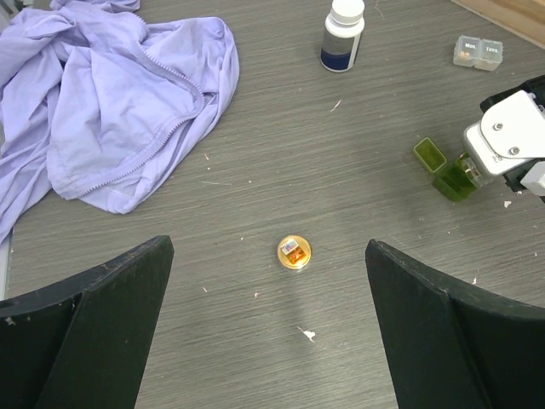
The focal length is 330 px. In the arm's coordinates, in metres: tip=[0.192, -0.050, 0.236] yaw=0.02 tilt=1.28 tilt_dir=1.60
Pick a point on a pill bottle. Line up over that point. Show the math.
Pill bottle: at (345, 25)
Going straight down, the gripper lands at: (276, 303)
Offset right in the picture: about 0.084 m
Offset up in the picture: about 0.320 m
Picture right, in the arm's axes = (cos(yaw), sin(yaw)) = (cos(0.02), sin(0.02)) = (1.000, 0.020)
Picture up, in the arm's axes = (-sin(yaw), cos(yaw)) = (-0.020, 1.000)
Move = offset right * picture right + offset up * picture up = 0.084 * (1.000, 0.020) + 0.320 * (-0.020, 1.000) = (0.078, 0.322) m
New position = tip + move = (0.192, -0.050) + (0.078, 0.322) = (0.270, 0.272) m
Distance to move = sqrt(0.078^2 + 0.322^2) = 0.331 m
Lined up already (within 0.02 m)? 0.331 >= 0.02, so no
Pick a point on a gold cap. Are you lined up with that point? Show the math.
Gold cap: at (294, 251)
Going straight down, the gripper lands at: (276, 303)
Offset right in the picture: about 0.020 m
Offset up in the picture: about 0.054 m
Picture right, in the arm's axes = (cos(yaw), sin(yaw)) = (cos(0.02), sin(0.02)) = (1.000, 0.020)
Picture up, in the arm's axes = (-sin(yaw), cos(yaw)) = (-0.020, 1.000)
Move = offset right * picture right + offset up * picture up = 0.020 * (1.000, 0.020) + 0.054 * (-0.020, 1.000) = (0.019, 0.054) m
New position = tip + move = (0.192, -0.050) + (0.019, 0.054) = (0.211, 0.004) m
Distance to move = sqrt(0.019^2 + 0.054^2) = 0.057 m
Lined up (within 0.02 m)? 0.057 >= 0.02, so no
